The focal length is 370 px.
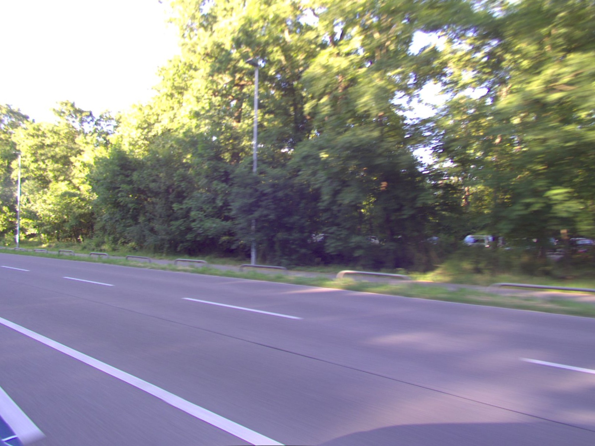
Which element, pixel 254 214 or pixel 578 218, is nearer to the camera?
pixel 578 218

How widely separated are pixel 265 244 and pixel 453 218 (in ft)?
22.5

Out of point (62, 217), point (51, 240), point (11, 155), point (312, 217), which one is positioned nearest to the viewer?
point (312, 217)

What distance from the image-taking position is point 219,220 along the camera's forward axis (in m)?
18.6

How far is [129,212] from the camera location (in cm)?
2345

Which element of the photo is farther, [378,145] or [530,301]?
[378,145]

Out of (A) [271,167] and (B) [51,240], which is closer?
(A) [271,167]

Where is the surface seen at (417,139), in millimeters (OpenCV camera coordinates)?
(4056, -2750, 12905)

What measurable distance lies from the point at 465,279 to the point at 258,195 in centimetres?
771

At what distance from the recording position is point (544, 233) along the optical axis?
11.1 meters

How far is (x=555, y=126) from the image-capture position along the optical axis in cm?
834

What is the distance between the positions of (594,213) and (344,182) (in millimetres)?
7472

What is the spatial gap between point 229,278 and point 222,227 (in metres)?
5.93

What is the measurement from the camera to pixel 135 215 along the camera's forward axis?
73.9 feet

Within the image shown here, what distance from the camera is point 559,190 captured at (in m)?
9.25

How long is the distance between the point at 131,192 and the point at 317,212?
1178 cm

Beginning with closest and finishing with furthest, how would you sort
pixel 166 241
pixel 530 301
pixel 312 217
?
pixel 530 301 → pixel 312 217 → pixel 166 241

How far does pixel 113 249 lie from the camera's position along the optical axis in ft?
83.5

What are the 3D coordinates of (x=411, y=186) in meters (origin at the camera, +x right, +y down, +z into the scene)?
(3.69, -1.14, 12.33)

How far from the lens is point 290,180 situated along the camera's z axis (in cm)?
1601

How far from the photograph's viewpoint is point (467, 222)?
12777mm

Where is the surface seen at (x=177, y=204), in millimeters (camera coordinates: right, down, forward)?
(-7057, -1063, 21460)

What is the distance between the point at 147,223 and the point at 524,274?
1931 centimetres
